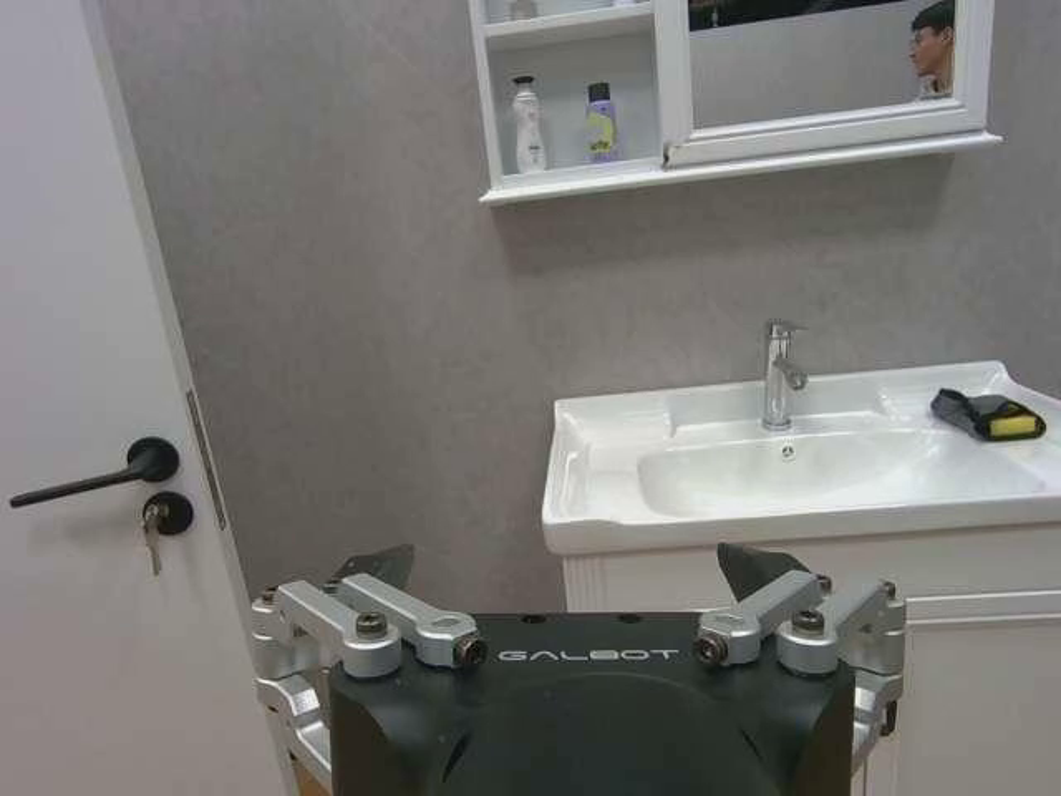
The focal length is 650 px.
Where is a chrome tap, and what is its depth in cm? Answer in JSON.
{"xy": [786, 377], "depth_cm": 103.8}
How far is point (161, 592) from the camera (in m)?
0.729
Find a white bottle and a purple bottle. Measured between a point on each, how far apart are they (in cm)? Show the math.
White bottle: at (524, 106), depth ≈ 103.5 cm
Purple bottle: at (602, 125), depth ≈ 102.2 cm
Offset across the image ≈ 12.8 cm
Depth offset = 103.5 - 102.2 = 1.3 cm
Distance = √(offset across the image² + depth offset²) = √(12.8² + 1.3²) = 12.9 cm
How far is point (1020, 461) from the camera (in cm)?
90.9
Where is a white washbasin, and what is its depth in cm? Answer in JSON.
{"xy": [672, 468], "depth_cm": 111.2}
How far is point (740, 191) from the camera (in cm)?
111.5
